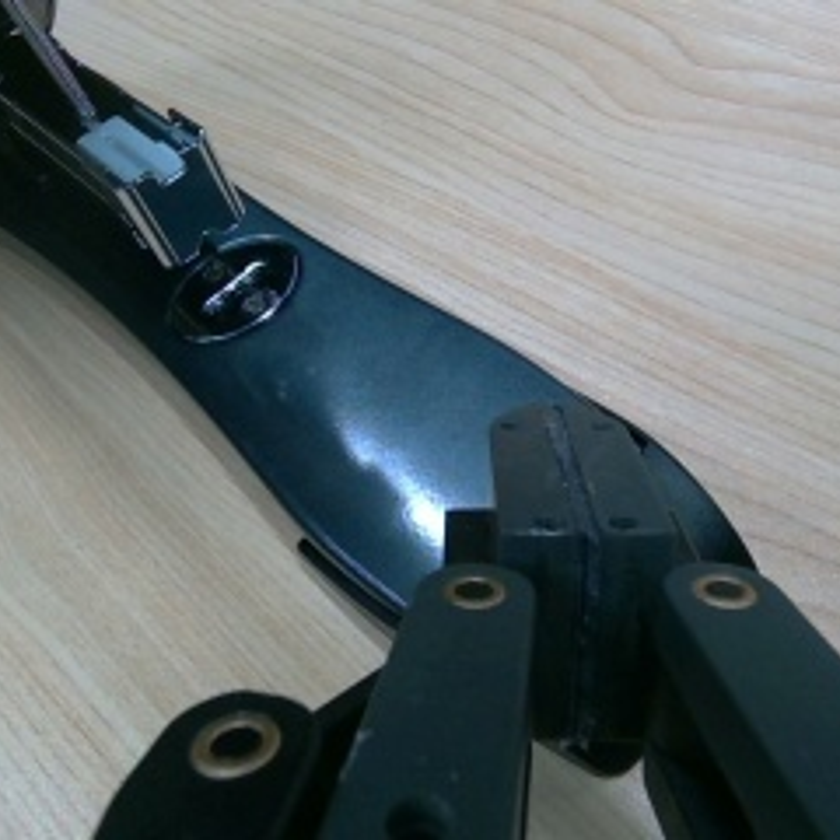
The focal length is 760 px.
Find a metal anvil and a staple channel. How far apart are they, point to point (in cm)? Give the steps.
Metal anvil: at (236, 285), depth ≈ 14.6 cm
Staple channel: at (120, 166), depth ≈ 12.5 cm
Gap in the image plane ≈ 2.0 cm
Depth gap = 14.6 − 12.5 = 2.1 cm
Straight-line distance = √(gap in the image plane² + depth gap²) = √(2.0² + 2.1²) = 2.9 cm
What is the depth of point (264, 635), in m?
0.125
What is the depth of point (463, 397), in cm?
12.8
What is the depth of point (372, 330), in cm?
13.9
